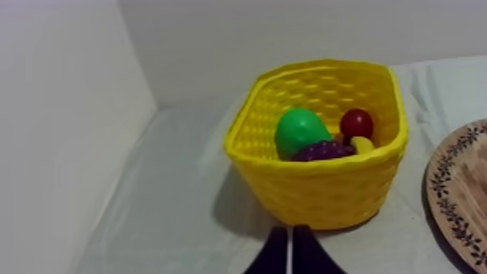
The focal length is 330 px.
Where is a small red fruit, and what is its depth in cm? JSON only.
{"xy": [357, 123], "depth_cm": 44.7}
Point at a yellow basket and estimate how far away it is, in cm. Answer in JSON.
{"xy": [327, 194], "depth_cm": 31.2}
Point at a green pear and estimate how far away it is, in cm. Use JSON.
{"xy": [300, 131], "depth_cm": 39.5}
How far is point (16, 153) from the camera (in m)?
0.31
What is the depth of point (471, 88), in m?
0.50
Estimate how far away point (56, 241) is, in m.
0.36
